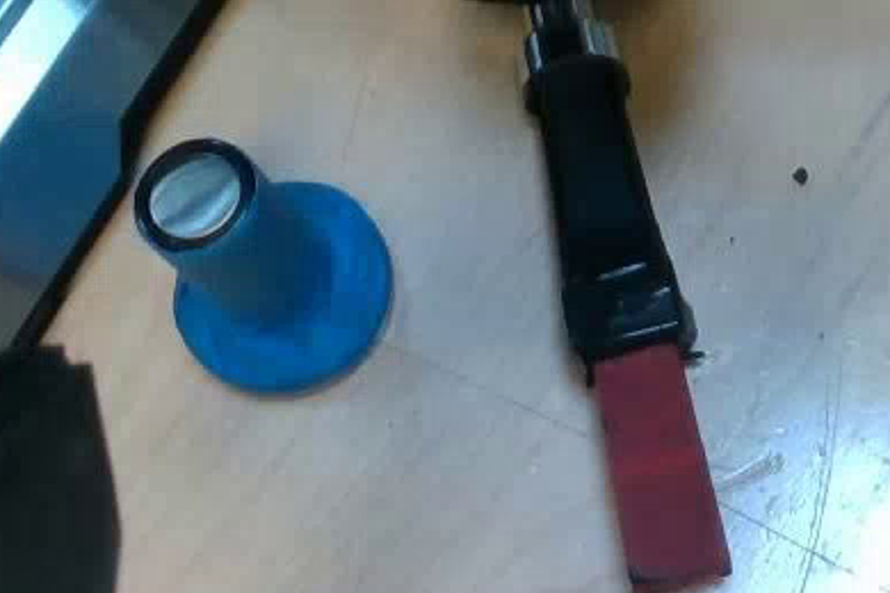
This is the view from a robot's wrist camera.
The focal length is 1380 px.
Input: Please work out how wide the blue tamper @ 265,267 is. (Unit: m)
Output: 0.048
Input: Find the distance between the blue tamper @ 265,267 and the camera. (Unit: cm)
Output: 28.8
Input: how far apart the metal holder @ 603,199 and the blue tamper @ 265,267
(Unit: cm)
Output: 7.5
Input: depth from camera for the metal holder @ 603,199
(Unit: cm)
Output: 30.9
